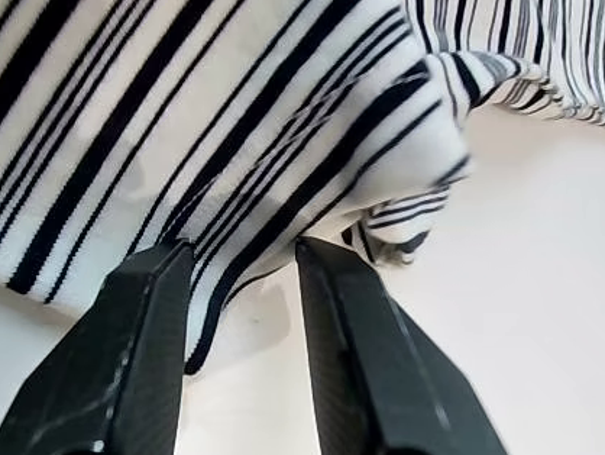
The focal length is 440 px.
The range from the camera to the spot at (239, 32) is 85 millimetres.
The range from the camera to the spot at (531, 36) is 169 millimetres.
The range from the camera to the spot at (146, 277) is 71 millimetres.
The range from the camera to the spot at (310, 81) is 92 millimetres.
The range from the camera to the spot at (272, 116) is 93 millimetres.
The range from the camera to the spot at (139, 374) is 59 millimetres.
